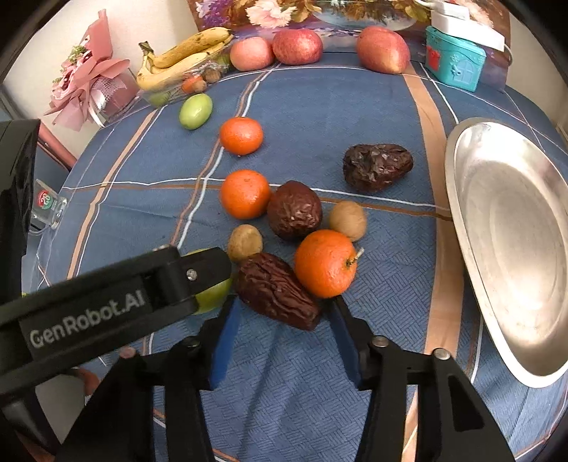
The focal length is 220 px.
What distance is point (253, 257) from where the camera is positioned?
124mm

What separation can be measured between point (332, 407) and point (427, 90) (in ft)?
1.067

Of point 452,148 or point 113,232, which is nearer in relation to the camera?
point 452,148

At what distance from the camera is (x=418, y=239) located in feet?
0.406

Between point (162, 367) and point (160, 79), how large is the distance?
40.4 cm

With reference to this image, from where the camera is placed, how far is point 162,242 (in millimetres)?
172

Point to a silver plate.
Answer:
[511, 249]

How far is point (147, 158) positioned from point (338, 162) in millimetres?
247

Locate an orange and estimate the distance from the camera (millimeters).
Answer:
(325, 263), 105 millimeters

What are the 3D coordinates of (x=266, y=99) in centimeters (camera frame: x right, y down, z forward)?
(-2.0, -17.0, 21.5)

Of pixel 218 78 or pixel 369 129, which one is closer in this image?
pixel 369 129

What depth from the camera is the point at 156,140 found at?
0.248m

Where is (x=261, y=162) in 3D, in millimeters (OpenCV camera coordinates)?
(-19, -70, 178)

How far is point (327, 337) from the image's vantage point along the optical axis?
0.117 meters

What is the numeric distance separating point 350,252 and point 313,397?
0.087 m

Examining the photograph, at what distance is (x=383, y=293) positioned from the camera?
118mm

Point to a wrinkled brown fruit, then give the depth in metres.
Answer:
(275, 290), 0.111 metres

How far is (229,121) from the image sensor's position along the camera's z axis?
167mm

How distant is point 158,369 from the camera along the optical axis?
0.061m

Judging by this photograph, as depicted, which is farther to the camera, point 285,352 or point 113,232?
point 113,232
